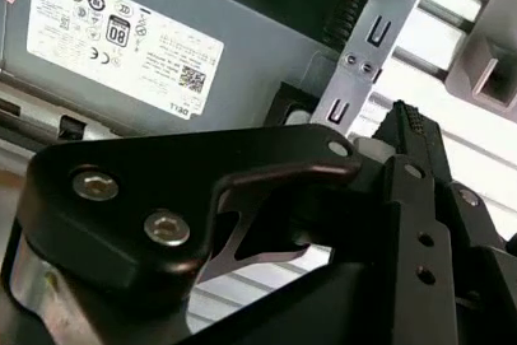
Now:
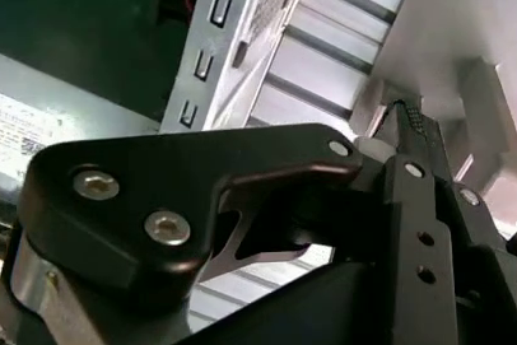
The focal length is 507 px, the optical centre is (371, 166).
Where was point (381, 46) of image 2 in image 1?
[485, 3]
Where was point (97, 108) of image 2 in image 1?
[273, 37]
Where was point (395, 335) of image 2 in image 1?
on the gripper
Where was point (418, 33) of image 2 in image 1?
out of view
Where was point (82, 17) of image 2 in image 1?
out of view
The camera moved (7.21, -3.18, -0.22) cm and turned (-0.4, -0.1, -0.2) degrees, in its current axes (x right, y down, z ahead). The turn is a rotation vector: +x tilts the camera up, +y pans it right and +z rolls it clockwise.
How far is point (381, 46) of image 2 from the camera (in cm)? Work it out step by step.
In image 1: (485, 3)
Lens distortion: small
Corrected for the turn = (485, 3) rotated by (0.4, 0.1, 0.2) degrees = (487, -1)
Disparity in x = 487 − 381 = 106 px
Pixels from centre = 487 − 371 = 116 px
Depth = (focal length × move right − pixels from centre × move ahead) / disparity = (507 × 7.21 − 116 × (-0.22)) / 106 = (3655.47 − (-25.52)) / 106 = 3680.99 / 106 = 34.7 cm
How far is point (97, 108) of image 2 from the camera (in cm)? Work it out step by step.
In image 1: (273, 37)
Lens distortion: small
Corrected for the turn = (273, 37) rotated by (0.4, 0.1, 0.2) degrees = (274, 33)
Disparity in x = 274 − 97 = 177 px
Pixels from centre = 274 − 371 = -97 px
Depth = (focal length × move right − pixels from centre × move ahead) / disparity = (507 × 7.21 − (-97) × (-0.22)) / 177 = (3655.47 − 21.34) / 177 = 3634.13 / 177 = 20.5 cm
